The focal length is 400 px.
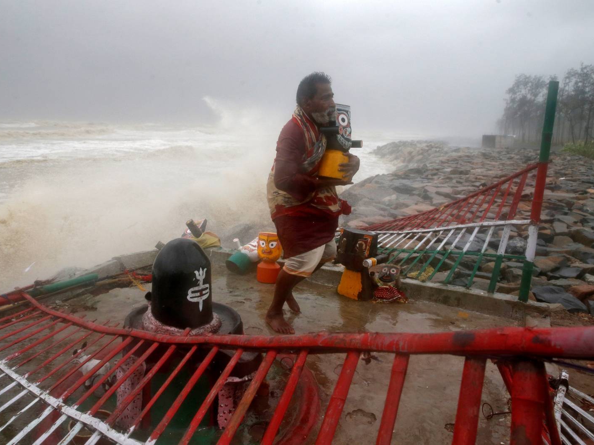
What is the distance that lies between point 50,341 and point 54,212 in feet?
26.4

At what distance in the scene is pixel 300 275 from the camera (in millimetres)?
2954

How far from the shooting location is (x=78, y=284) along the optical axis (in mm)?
4031

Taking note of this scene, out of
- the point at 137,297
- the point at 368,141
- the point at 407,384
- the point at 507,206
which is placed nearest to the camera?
the point at 407,384

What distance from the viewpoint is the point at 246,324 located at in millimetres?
3359

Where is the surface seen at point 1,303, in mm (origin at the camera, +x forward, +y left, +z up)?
(3263, 2458, -675)

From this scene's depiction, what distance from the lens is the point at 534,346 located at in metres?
0.91

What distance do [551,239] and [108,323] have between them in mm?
7566

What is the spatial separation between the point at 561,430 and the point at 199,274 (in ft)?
6.50

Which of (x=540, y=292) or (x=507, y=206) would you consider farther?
(x=507, y=206)

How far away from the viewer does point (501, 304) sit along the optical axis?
356cm

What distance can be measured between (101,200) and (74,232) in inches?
103

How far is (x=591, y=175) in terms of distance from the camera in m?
14.6

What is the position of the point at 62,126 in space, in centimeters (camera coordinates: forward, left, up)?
(3664, 2190, 896)

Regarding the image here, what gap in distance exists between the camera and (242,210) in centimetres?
1289

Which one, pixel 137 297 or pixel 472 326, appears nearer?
pixel 472 326

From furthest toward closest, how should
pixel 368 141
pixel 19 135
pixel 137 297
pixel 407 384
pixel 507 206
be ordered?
pixel 368 141, pixel 19 135, pixel 507 206, pixel 137 297, pixel 407 384

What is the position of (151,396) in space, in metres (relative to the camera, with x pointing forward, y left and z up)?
(2.34, 0.86, -1.03)

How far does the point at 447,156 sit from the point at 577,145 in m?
8.77

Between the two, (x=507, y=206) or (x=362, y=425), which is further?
(x=507, y=206)

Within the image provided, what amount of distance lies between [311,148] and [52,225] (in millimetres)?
8830

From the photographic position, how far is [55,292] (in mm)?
3831

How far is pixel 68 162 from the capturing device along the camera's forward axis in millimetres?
19807
